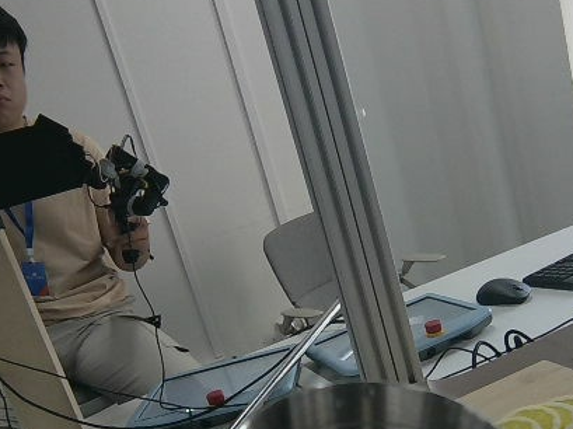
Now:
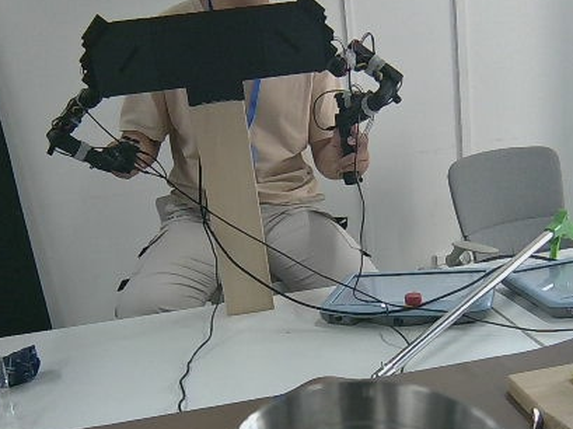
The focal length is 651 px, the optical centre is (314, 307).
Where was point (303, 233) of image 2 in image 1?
[111, 344]
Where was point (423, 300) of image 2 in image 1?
[227, 396]
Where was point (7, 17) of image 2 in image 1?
out of view
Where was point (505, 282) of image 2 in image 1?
[309, 356]
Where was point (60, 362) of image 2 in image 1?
out of view
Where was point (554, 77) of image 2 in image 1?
hidden
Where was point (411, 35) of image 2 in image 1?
[203, 120]
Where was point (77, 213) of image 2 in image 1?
out of view
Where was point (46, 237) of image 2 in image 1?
out of view
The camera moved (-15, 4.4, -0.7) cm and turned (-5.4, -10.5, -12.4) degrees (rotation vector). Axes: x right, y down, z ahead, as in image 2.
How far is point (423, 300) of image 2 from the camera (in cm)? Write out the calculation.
Match in image 1: (227, 396)
Lens distortion: small
Corrected for the turn = (227, 396) rotated by (5.4, 10.5, 12.4) degrees = (336, 326)
Shift in x = 336 - 423 = -87 px
Pixels from centre = 336 - 314 = 22 px
Depth = (focal length * move right - pixels from centre * move ahead) / shift = (651 * (-15) - 22 * (-0.7)) / (-87) = (-9765 - (-15.4)) / (-87) = -9749.6 / (-87) = 112.1 cm
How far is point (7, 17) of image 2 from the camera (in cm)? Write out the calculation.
Match in image 1: out of view, so can't triangulate
Depth by eye ≈ 219.1 cm
